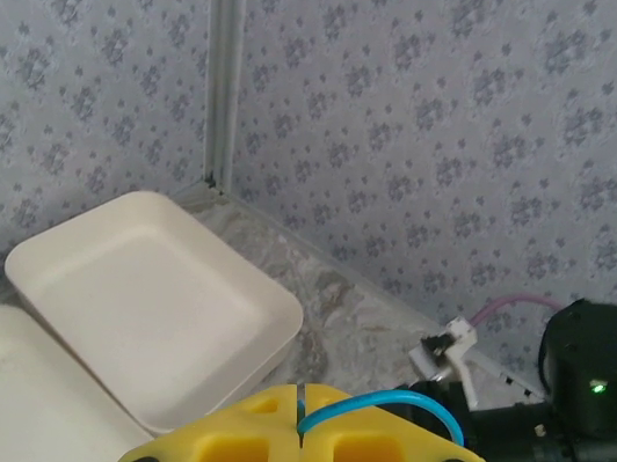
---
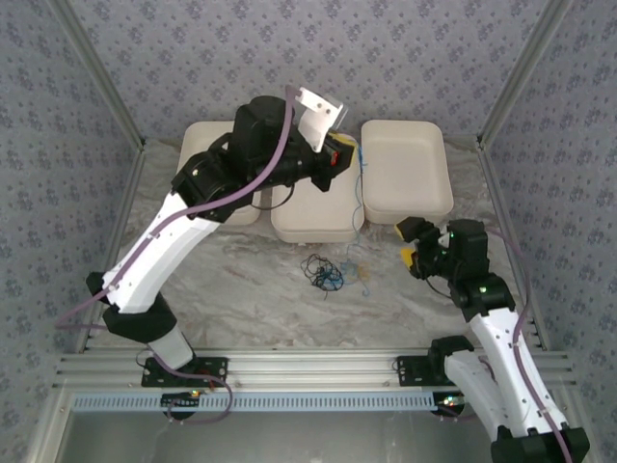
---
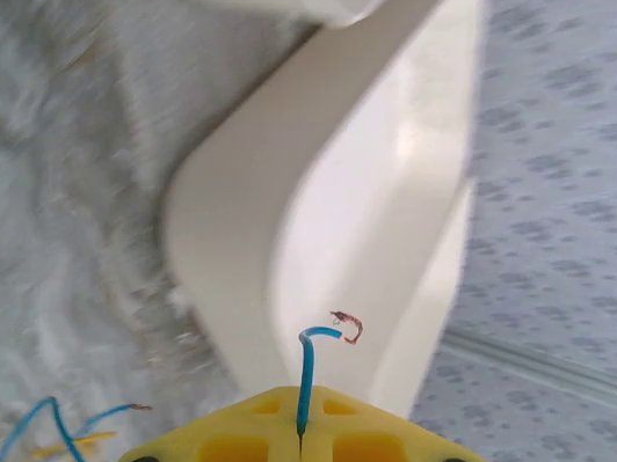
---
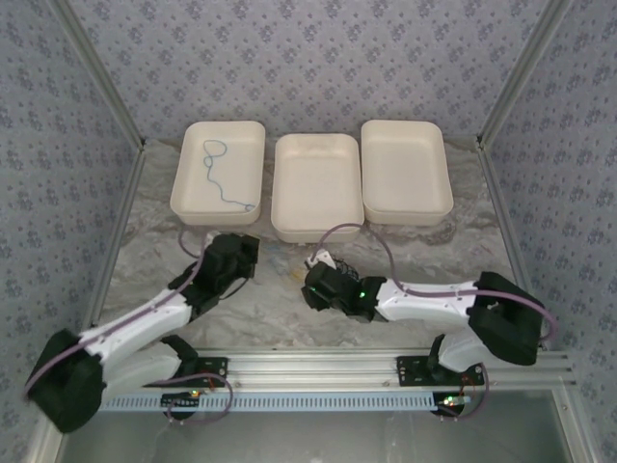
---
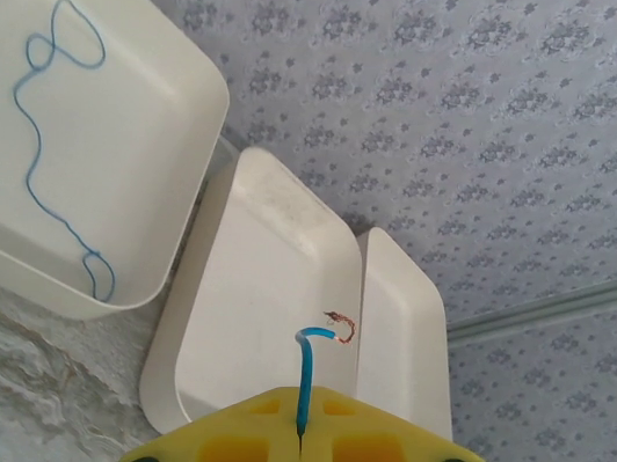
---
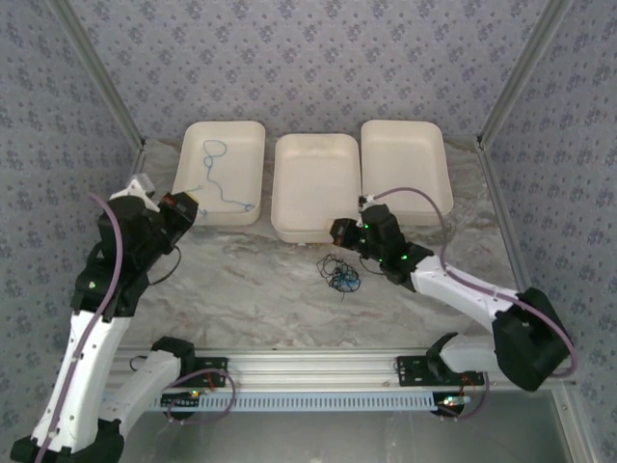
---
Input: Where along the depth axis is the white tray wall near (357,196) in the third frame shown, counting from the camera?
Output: 45.1cm.
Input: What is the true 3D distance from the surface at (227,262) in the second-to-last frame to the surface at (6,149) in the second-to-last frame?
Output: 26.8cm.
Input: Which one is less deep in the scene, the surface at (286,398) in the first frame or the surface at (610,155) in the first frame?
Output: The surface at (286,398) in the first frame.
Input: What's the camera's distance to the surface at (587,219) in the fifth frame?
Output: 75.7cm.
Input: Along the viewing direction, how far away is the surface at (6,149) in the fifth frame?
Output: 40.4cm.
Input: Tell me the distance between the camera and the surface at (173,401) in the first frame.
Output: 56.2cm.
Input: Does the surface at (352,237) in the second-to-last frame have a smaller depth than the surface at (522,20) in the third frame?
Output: No.
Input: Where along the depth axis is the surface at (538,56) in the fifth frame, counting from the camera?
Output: 56.2cm.
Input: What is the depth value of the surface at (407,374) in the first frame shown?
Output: 66.2cm.
